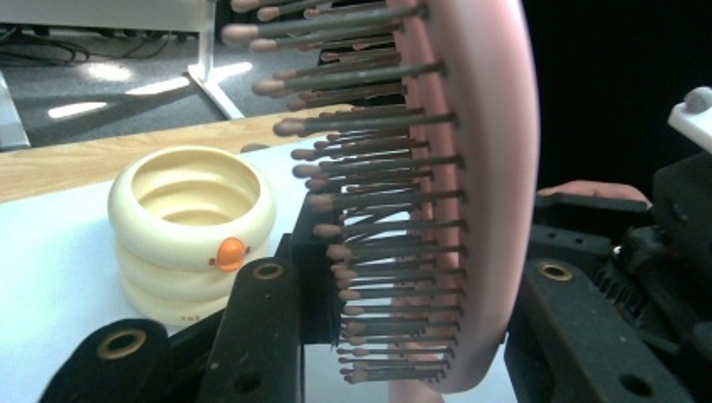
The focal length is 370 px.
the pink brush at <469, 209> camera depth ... 6.0 cm
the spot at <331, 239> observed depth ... 7.9 cm
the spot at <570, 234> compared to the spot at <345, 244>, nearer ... The spot at <345, 244>
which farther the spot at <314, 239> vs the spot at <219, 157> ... The spot at <219, 157>
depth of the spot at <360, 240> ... 7.7 cm
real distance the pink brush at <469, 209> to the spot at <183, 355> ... 5.5 cm
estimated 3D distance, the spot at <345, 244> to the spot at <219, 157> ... 22.0 cm
